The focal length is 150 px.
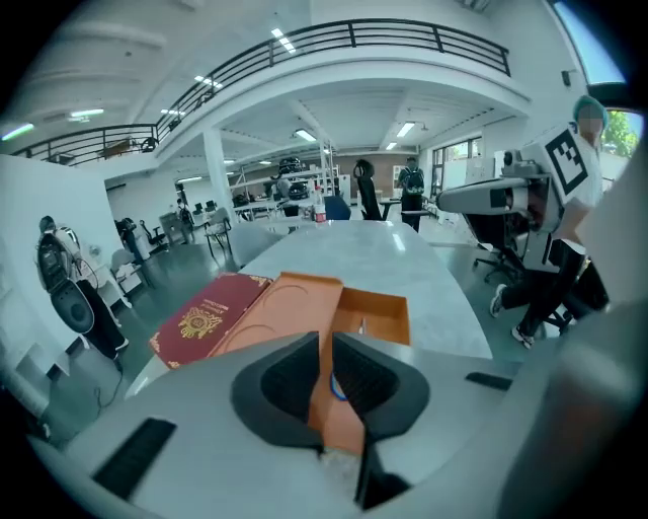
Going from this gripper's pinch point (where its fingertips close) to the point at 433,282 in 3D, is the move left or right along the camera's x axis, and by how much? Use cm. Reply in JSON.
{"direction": "right", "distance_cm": 29.1}

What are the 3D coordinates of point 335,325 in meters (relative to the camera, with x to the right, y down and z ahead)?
(0.020, 0.130, 0.280)

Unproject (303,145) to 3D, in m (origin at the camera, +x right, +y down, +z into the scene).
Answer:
(-0.322, -1.659, 1.940)

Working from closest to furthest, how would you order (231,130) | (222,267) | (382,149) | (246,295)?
(246,295) → (222,267) → (231,130) → (382,149)

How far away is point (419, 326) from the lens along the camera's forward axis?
0.260 meters

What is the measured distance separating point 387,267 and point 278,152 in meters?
2.655

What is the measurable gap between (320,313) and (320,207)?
0.660 m

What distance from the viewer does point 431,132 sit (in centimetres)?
347.4

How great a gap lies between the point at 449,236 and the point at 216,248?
5.229 metres

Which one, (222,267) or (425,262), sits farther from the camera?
(222,267)

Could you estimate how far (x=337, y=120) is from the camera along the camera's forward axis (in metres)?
3.121

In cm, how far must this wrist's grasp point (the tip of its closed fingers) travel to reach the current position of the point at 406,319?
17.8

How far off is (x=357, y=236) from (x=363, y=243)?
8.4cm

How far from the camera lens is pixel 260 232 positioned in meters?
1.049

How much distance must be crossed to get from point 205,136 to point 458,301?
12.605ft

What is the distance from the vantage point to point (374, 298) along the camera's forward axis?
282 millimetres

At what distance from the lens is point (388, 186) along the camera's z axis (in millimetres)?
5429

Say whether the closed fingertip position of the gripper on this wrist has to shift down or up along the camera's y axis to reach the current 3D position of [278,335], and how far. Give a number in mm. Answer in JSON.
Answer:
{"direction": "down", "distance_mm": 57}

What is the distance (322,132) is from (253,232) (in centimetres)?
441.2

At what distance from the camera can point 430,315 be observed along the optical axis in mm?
278

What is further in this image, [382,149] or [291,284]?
[382,149]

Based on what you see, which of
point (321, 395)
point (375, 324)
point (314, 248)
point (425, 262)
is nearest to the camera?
point (321, 395)

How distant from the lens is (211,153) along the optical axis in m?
2.097

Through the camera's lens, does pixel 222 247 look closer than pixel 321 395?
No

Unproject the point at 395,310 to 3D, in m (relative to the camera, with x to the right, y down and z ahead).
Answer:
(0.137, 0.103, 0.276)

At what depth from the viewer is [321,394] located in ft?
0.569

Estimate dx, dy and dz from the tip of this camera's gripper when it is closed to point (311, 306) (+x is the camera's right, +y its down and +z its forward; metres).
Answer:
(-0.031, 0.028, 0.141)
